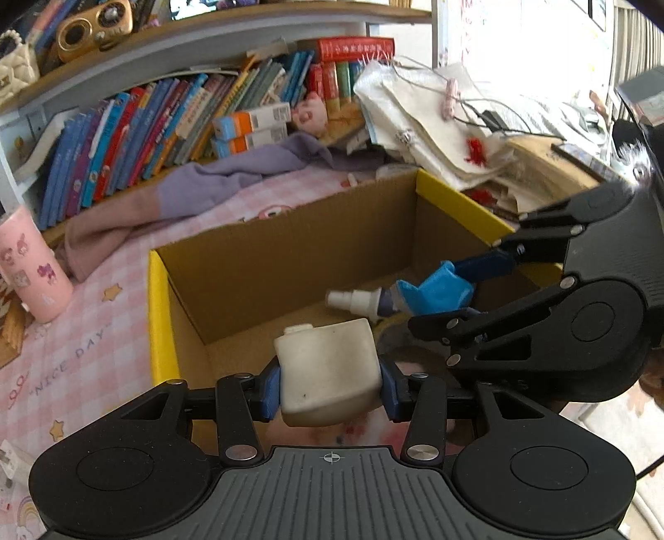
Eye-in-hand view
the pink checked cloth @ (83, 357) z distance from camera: 26.4cm
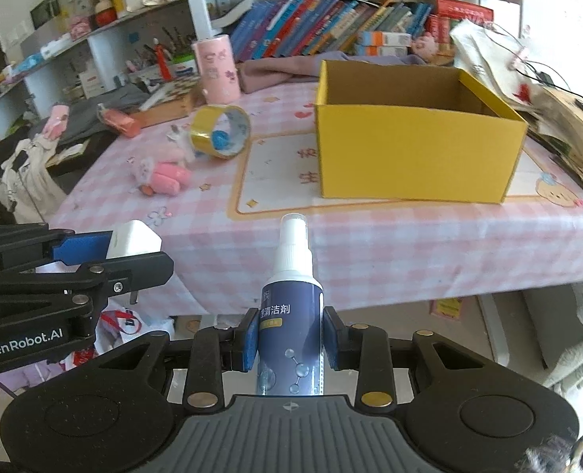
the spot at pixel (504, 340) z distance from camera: 82.4cm
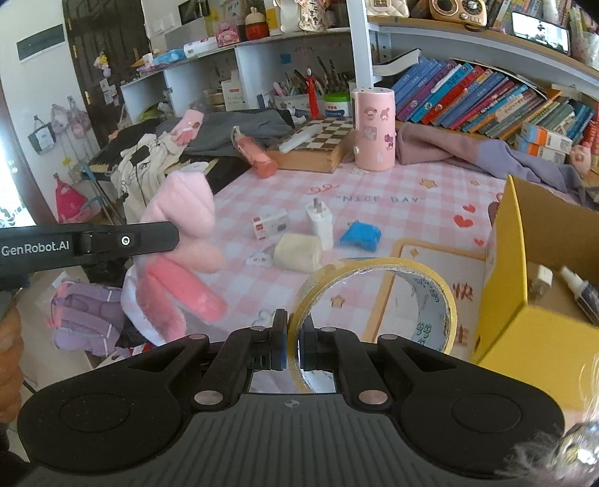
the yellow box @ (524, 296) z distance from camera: 13.5cm
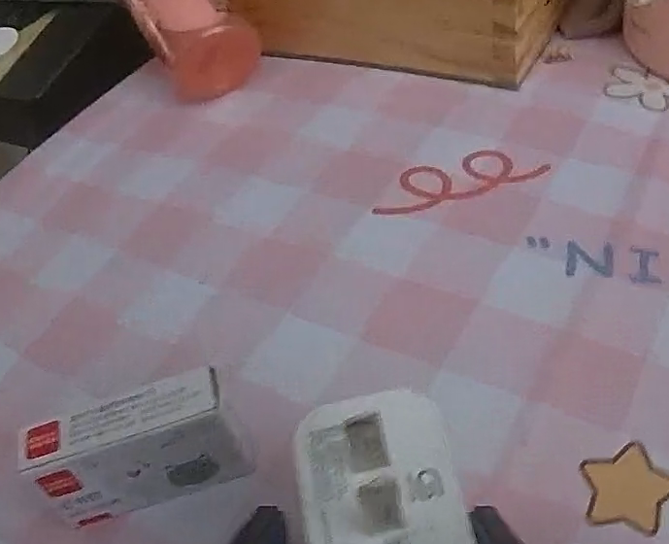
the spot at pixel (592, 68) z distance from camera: 29.3cm
